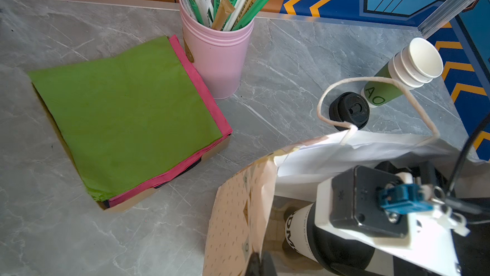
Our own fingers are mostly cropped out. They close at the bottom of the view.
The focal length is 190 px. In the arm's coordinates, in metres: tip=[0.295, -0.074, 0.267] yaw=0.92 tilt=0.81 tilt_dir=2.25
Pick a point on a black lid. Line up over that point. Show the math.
Black lid: pixel (350, 109)
Going straight down, the gripper lands at: (222, 233)
Error right in the image ≈ 0.270 m
Error up in the image ≈ 0.246 m
Image right, in the arm's axes = (cos(yaw), sin(yaw)) = (cos(0.92), sin(0.92)) = (0.606, 0.796)
Image up, in the arm's axes = (-sin(yaw), cos(yaw)) = (-0.796, 0.606)
Move = error right × image right + error up × image up = 0.270 × (0.606, 0.796) + 0.246 × (-0.796, 0.606) = (-0.032, 0.364) m
Target = tip + move = (0.295, -0.074) + (-0.032, 0.364) = (0.263, 0.290) m
Length of the move = √((-0.032)² + 0.364²) = 0.365 m
Lined up to begin with (within 0.02 m)? 0.365 ≥ 0.02, so no
